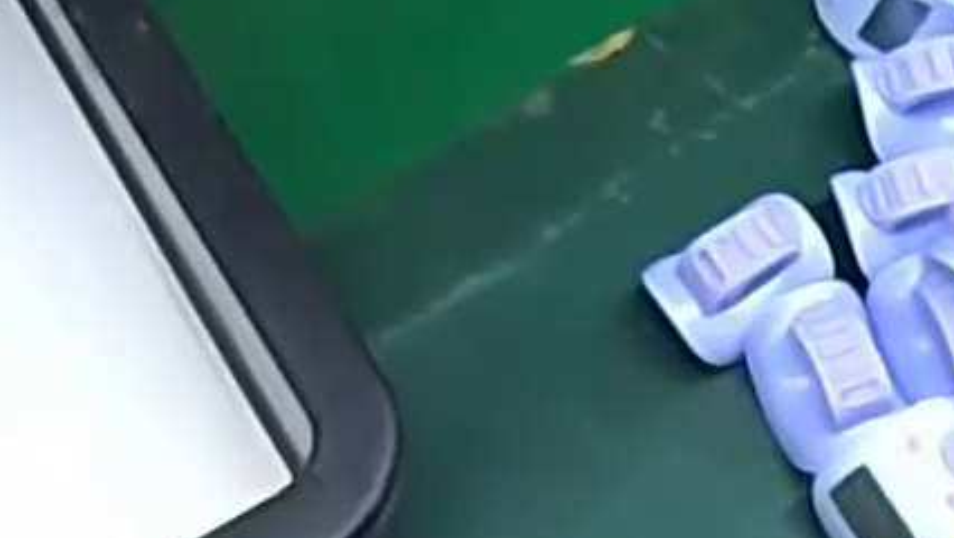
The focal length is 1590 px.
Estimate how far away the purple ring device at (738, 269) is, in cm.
37.8
